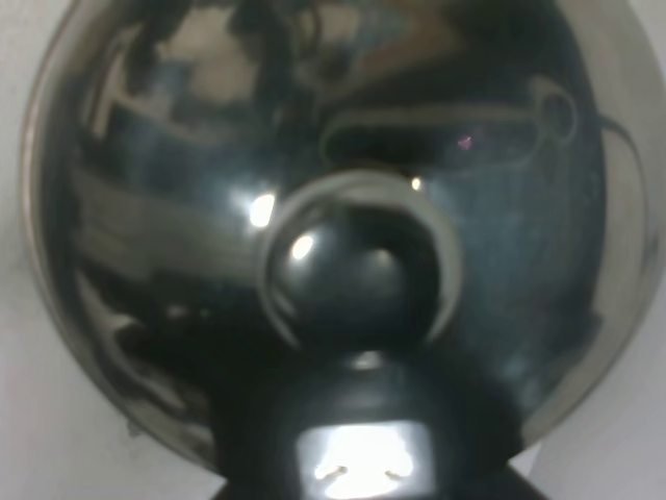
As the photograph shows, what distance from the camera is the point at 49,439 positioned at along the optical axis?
21.6 centimetres

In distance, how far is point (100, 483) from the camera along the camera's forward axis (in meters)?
0.24

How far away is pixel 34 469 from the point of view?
0.22m

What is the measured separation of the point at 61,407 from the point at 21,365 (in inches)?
1.00

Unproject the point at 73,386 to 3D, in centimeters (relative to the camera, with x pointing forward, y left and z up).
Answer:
(21.1, 8.6, -4.4)

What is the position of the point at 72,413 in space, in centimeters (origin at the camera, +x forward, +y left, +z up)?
(21.7, 8.8, -5.4)

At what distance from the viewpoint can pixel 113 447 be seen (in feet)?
0.78

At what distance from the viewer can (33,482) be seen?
222mm

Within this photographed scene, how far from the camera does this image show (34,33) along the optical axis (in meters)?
0.15

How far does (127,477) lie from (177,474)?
0.03 m

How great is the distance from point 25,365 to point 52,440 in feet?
0.12

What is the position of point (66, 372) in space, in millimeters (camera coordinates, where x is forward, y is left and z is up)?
(207, 86, -38)

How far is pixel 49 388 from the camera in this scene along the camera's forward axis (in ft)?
0.68

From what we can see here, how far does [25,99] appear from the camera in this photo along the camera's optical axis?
0.16 m

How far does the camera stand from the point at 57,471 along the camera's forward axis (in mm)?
226
